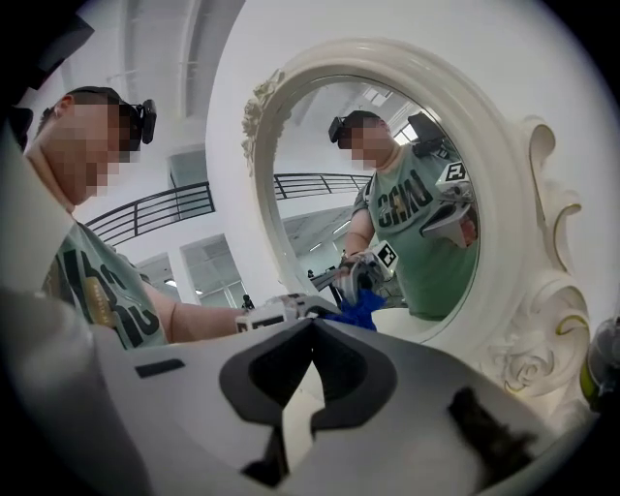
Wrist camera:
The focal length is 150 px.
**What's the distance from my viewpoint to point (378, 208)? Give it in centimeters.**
59.6

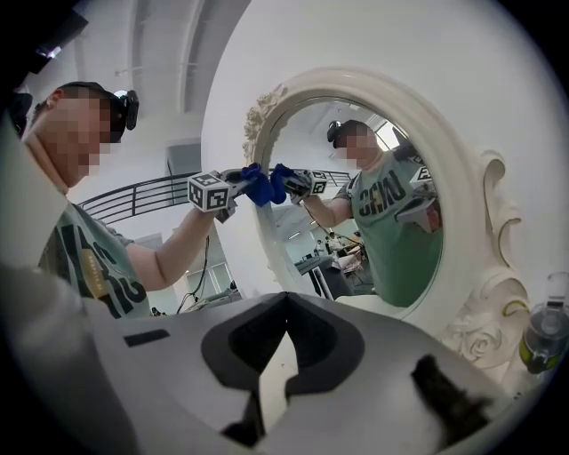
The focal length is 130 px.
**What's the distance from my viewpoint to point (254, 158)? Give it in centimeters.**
40.5

